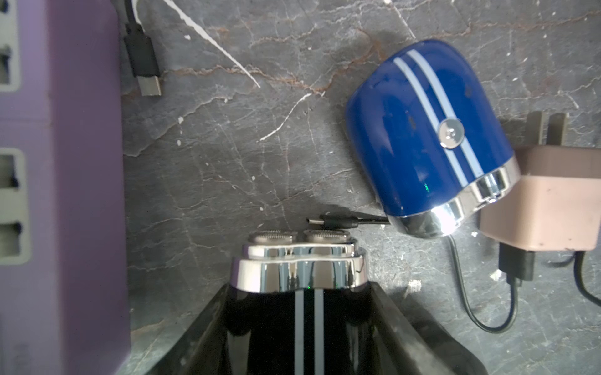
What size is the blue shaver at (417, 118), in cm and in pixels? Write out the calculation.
True span ~ 6.5 cm
Opposite edges: (388, 58), (466, 218)
Span in pixels = sqrt((466 - 388)**2 + (218 - 58)**2) = 178 px
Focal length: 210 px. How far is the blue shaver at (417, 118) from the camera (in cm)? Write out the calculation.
Distance from the camera = focal length * true span / span in pixels = 210 * 6.5 / 178 = 7.7 cm
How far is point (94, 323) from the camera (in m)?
0.08
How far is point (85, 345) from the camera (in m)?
0.08
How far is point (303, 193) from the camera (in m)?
0.10
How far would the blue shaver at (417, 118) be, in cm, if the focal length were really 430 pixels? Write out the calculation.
Distance from the camera = focal length * true span / span in pixels = 430 * 6.5 / 178 = 15.7 cm
